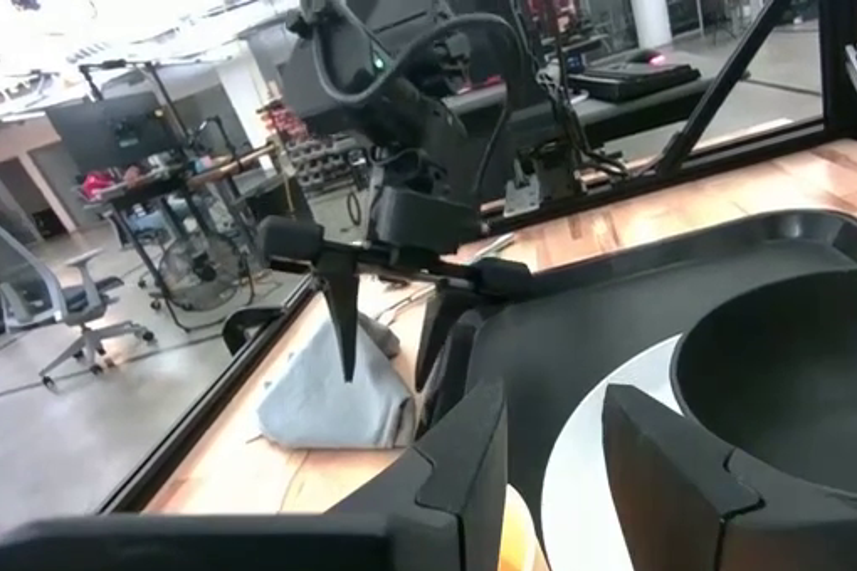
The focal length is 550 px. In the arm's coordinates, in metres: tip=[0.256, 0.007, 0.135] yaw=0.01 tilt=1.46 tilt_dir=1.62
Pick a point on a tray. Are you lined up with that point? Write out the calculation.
Tray: pixel (604, 304)
Where the gripper would land if lowered vertically: below the picture
Offset right in the picture ≈ 0.027 m
Offset up in the picture ≈ 0.342 m
Picture right, in the arm's axes = (cos(yaw), sin(yaw)) = (cos(0.01), sin(0.01)) = (1.000, 0.010)
Picture up, in the arm's axes = (-sin(yaw), cos(yaw)) = (-0.010, 1.000)
Move = offset right * picture right + offset up * picture up = 0.027 * (1.000, 0.010) + 0.342 * (-0.010, 1.000) = (0.024, 0.342) m
New position = tip + move = (0.256, 0.007) + (0.024, 0.342) = (0.280, 0.349) m
Length of the move = sqrt(0.024^2 + 0.342^2) = 0.343 m
Lined up (within 0.02 m)? 0.343 >= 0.02, so no
